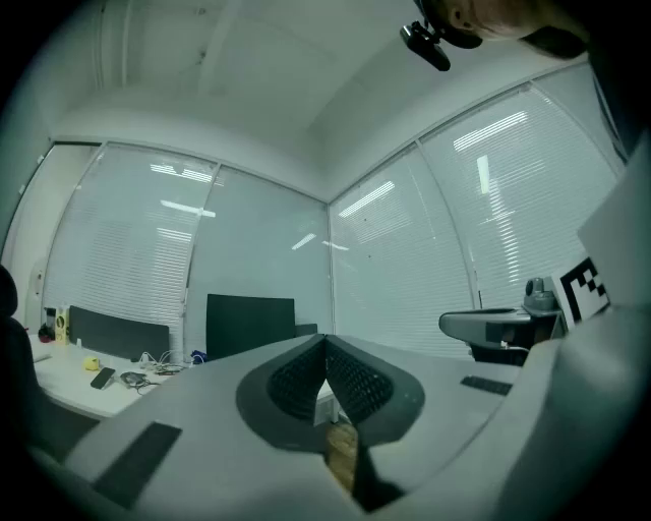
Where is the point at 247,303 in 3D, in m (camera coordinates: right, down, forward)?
(-0.493, 0.274, 0.890)

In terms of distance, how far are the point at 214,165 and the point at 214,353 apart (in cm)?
150.5

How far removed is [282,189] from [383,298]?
4.715ft

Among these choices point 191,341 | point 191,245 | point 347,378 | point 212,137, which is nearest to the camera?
point 347,378

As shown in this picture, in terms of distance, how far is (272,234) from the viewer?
1318mm

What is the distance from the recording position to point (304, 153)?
1.871m

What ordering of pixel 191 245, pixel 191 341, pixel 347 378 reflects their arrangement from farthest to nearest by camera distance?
pixel 191 245
pixel 191 341
pixel 347 378

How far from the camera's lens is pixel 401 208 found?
1.111m

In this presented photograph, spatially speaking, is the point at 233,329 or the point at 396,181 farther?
the point at 396,181

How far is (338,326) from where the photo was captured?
1450 mm

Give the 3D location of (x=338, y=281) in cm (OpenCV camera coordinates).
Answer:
(12.5, 21.3, 154.7)

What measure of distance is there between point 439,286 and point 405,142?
1257 millimetres

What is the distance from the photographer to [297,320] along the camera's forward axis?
4.143 ft

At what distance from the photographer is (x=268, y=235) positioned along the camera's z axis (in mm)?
1289

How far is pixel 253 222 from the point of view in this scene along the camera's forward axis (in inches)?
48.54

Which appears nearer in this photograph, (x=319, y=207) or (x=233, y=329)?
(x=233, y=329)

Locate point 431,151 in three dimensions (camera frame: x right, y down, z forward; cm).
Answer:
(84.5, -87.5, 92.8)

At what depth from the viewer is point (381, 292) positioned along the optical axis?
1.142m

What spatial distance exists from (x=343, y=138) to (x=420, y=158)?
1.411 m

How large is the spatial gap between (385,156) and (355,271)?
45.59 inches

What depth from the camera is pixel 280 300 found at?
1.081 meters

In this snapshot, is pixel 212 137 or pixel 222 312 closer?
pixel 222 312

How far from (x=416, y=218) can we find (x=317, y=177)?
1.416 m
